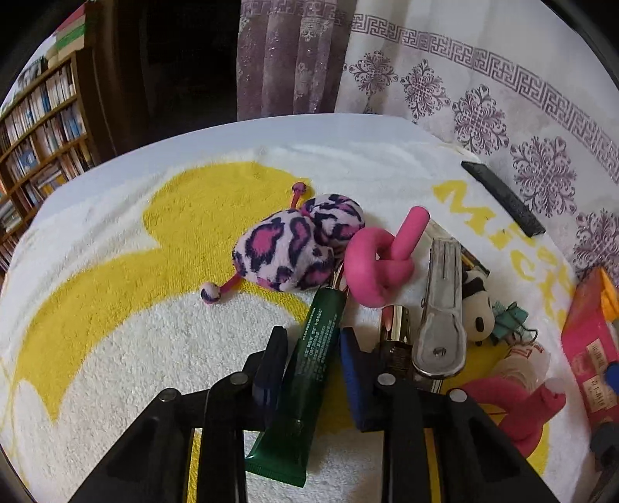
(1) Which is closer to the camera if you compare the towel at pixel column 134, row 348 and the spot at column 273, row 407?
Solution: Measured from the camera, the closer of the towel at pixel column 134, row 348 and the spot at column 273, row 407 is the spot at column 273, row 407.
